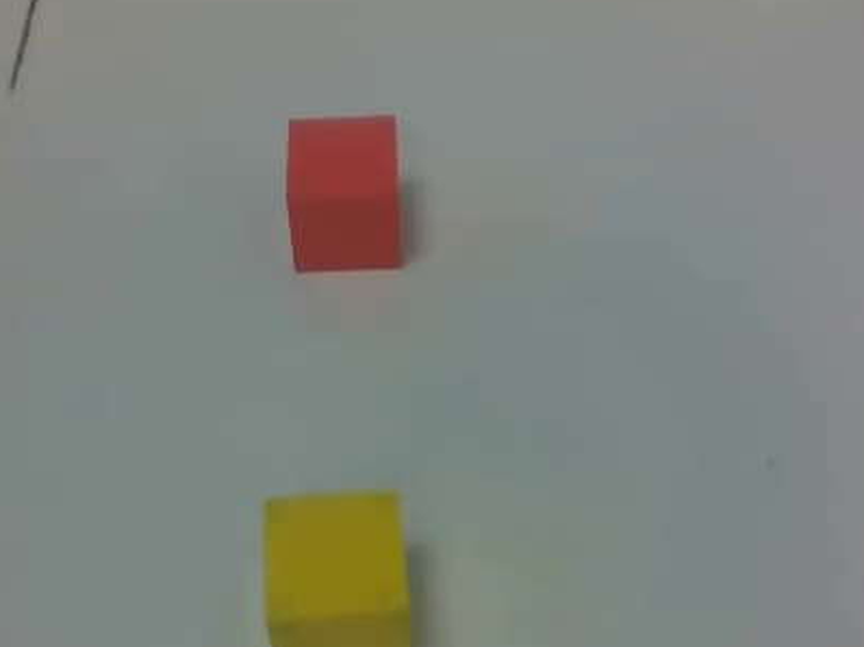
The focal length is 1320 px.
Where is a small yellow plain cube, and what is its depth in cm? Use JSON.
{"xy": [339, 587], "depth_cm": 37.3}
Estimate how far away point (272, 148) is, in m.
0.547
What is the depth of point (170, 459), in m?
0.450
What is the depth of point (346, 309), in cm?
48.9
